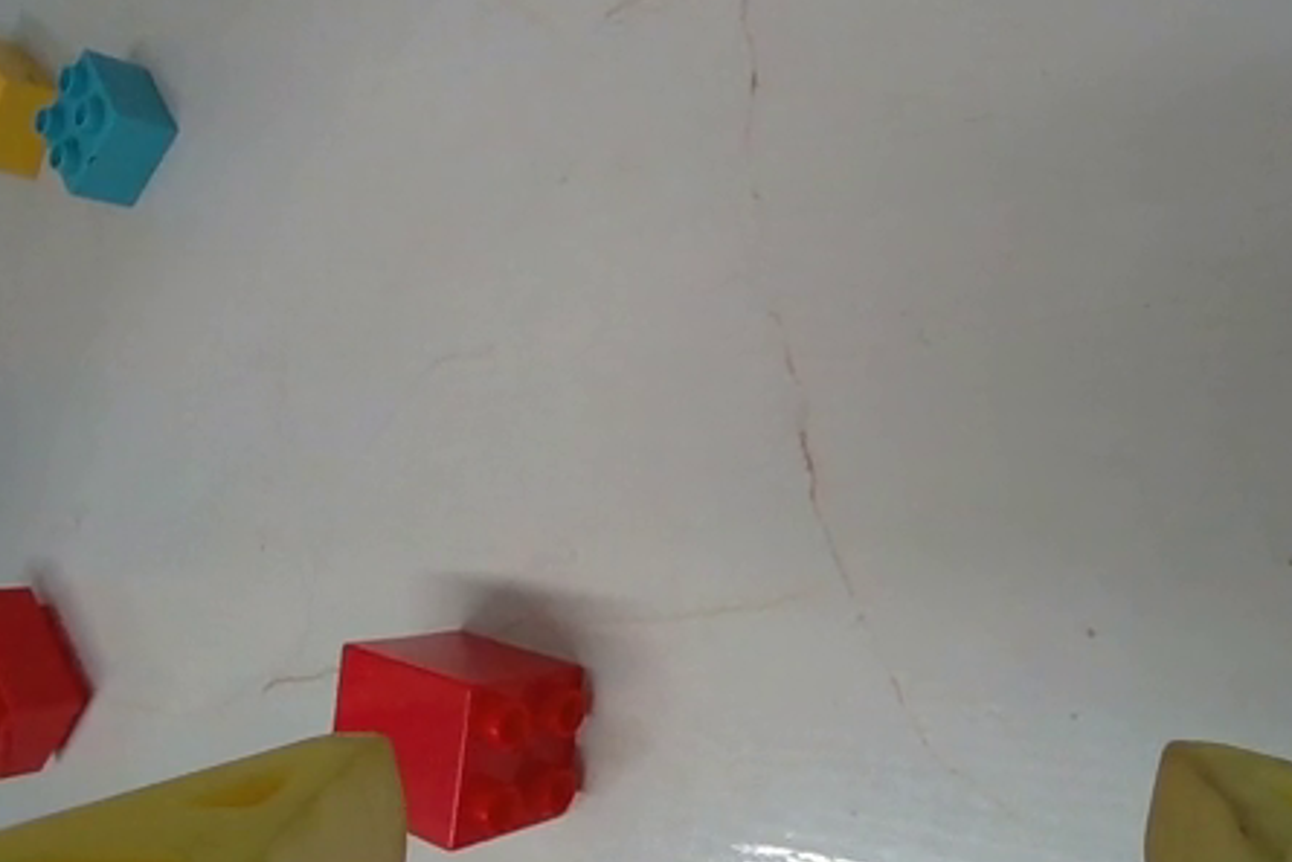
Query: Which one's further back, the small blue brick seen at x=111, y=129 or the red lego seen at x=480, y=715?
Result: small blue brick
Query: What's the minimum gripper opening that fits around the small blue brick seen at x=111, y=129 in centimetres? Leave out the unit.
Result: 3.5
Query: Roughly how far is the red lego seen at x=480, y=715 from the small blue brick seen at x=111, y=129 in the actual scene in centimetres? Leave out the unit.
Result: 22.2
